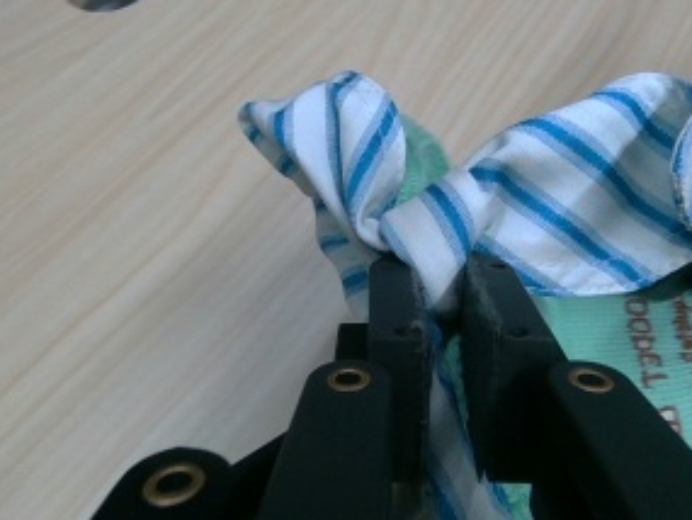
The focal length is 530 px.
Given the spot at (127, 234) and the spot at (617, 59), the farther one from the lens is the spot at (617, 59).
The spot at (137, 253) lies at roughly 9.0 inches from the camera.
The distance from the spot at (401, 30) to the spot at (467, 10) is 1.6 inches.
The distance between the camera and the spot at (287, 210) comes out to 9.2 inches.
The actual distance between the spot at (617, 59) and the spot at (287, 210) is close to 7.8 inches.
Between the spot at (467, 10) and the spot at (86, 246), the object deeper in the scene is the spot at (467, 10).
